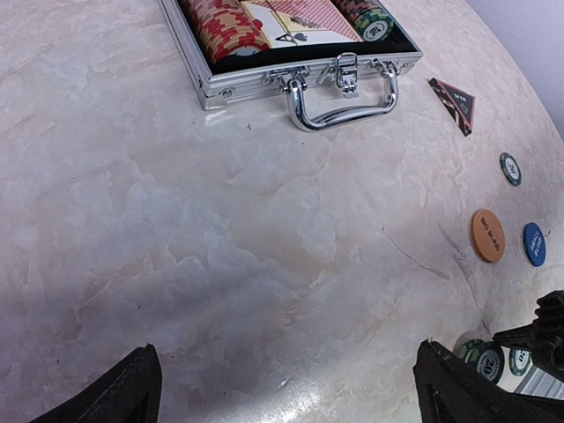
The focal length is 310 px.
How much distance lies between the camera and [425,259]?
210 millimetres

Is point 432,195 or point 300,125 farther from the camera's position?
point 432,195

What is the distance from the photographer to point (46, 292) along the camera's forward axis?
5.28 inches

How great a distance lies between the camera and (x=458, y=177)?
25.0 centimetres

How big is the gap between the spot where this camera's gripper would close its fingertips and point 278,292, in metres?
0.080

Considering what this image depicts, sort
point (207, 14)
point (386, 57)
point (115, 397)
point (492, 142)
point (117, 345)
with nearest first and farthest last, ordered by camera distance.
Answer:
point (115, 397) < point (117, 345) < point (207, 14) < point (386, 57) < point (492, 142)

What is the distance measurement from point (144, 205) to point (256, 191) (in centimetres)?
6.7

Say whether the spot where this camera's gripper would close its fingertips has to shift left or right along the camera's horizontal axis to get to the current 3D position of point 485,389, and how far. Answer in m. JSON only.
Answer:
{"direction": "right", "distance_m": 0.049}

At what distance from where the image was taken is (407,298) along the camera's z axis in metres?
0.196

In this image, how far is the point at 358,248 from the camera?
0.197 m

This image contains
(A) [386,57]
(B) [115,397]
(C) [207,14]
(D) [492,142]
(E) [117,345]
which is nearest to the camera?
(B) [115,397]

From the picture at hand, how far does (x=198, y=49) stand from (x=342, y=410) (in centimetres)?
23.8

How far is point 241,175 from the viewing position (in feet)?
0.622

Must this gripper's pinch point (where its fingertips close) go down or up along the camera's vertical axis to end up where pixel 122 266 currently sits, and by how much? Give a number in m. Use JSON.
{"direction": "up", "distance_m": 0.021}

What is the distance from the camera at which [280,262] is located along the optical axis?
17.9 cm

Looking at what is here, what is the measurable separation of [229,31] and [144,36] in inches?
3.47

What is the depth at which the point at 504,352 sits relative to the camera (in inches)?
8.18

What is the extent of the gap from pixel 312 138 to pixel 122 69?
149mm

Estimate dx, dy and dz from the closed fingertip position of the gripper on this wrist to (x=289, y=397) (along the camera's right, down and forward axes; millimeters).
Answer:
(2, 54, 61)

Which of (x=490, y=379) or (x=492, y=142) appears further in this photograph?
(x=492, y=142)

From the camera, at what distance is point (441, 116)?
27.0 cm

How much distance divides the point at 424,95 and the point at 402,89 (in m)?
0.029

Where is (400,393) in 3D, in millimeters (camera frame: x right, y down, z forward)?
(78, 121, 173)

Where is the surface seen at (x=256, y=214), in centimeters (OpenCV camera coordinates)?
(-1.5, 0.2, 18.5)

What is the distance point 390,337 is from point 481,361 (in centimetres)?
8.3

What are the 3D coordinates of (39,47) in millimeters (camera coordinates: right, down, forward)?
(-200, -135, 174)

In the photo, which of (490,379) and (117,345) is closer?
(117,345)
